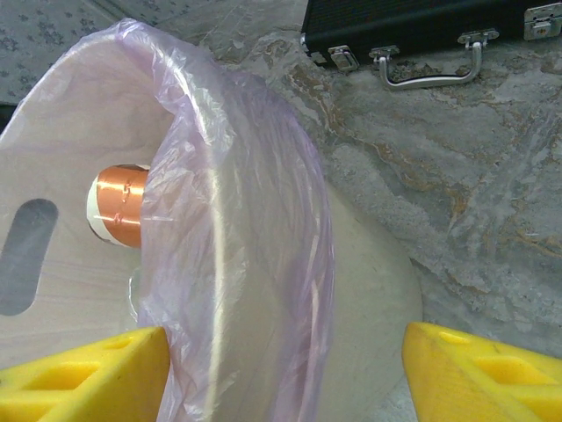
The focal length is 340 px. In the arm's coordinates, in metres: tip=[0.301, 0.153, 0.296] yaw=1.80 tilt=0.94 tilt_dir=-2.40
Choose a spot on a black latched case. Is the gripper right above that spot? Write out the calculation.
Black latched case: pixel (346, 32)
Where the gripper would land: (455, 330)
Error right in the picture ≈ -0.045 m
Error up in the picture ≈ 0.318 m
Picture right, in the arm's axes = (cos(yaw), sin(yaw)) = (cos(1.80), sin(1.80)) = (-0.227, 0.974)
Picture up, in the arm's axes = (-sin(yaw), cos(yaw)) = (-0.974, -0.227)
Move = error right * picture right + error up * picture up = -0.045 * (-0.227, 0.974) + 0.318 * (-0.974, -0.227) = (-0.300, -0.116) m
New position = tip + move = (0.301, 0.153) + (-0.300, -0.116) = (0.001, 0.037) m
Distance to move = sqrt((-0.300)^2 + (-0.116)^2) = 0.322 m
Lined up (within 0.02 m)? 0.322 >= 0.02, so no
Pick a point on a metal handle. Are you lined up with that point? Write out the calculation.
Metal handle: pixel (430, 81)
Where the gripper would land: (455, 330)
Error right in the picture ≈ 0.023 m (as if seen from straight overhead; perspective puts the point's pixel left of the landing spot)
Error up in the picture ≈ 0.257 m
Picture right, in the arm's axes = (cos(yaw), sin(yaw)) = (cos(1.80), sin(1.80)) = (-0.227, 0.974)
Picture up, in the arm's axes = (-sin(yaw), cos(yaw)) = (-0.974, -0.227)
Move = error right * picture right + error up * picture up = 0.023 * (-0.227, 0.974) + 0.257 * (-0.974, -0.227) = (-0.256, -0.036) m
New position = tip + move = (0.301, 0.153) + (-0.256, -0.036) = (0.045, 0.117) m
Distance to move = sqrt((-0.256)^2 + (-0.036)^2) = 0.259 m
Lined up (within 0.02 m)? 0.259 >= 0.02, so no
